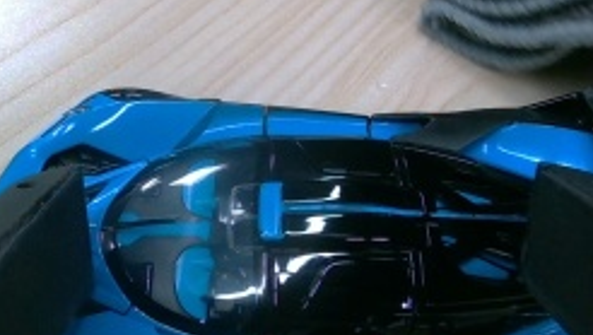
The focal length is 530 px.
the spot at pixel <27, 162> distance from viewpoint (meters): 0.104
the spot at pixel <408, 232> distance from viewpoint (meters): 0.099
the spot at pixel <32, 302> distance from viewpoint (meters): 0.068
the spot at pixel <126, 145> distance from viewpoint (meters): 0.112
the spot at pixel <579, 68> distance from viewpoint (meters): 0.177
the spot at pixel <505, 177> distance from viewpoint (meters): 0.115
